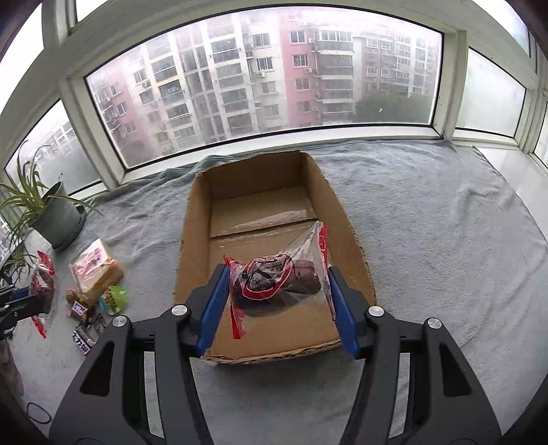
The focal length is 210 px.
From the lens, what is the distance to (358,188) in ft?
1.046

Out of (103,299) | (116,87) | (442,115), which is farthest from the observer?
(442,115)

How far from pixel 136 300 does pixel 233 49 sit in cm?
44.0

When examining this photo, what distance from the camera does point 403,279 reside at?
20.7 centimetres

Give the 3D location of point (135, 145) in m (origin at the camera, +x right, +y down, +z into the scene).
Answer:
(-0.330, -0.167, 0.396)

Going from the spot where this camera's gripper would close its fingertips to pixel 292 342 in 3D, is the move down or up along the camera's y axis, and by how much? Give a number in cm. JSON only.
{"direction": "down", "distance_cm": 8.6}

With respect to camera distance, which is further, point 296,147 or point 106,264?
point 296,147

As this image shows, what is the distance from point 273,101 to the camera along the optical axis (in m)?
0.382

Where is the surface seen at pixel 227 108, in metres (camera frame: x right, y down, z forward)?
(-0.096, -0.219, 0.381)

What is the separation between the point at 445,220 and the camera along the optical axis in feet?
0.816

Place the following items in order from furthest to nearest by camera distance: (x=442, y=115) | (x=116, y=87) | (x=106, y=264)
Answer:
(x=442, y=115) > (x=116, y=87) > (x=106, y=264)

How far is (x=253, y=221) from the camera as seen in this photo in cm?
29.2

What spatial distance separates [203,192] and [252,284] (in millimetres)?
237

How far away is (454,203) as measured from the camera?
268 mm

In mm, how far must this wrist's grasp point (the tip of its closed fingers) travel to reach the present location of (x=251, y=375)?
125

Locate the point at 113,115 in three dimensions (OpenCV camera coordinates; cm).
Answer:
(-36.3, -22.6, 32.7)

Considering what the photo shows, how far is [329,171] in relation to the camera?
13.99 inches

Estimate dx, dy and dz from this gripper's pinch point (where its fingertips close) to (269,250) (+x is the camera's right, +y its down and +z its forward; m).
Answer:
(-0.009, 0.006, 0.129)

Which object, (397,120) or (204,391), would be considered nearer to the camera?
(204,391)

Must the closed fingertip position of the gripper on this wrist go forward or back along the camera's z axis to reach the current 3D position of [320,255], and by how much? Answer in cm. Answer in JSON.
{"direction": "back", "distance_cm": 2.9}

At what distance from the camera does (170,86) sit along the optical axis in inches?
12.71

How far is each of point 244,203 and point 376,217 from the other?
197 millimetres

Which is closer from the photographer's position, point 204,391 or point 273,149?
point 204,391

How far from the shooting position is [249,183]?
0.320m

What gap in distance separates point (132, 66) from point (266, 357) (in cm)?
50.3

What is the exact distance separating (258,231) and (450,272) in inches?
10.48

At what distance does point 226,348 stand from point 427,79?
2.137ft
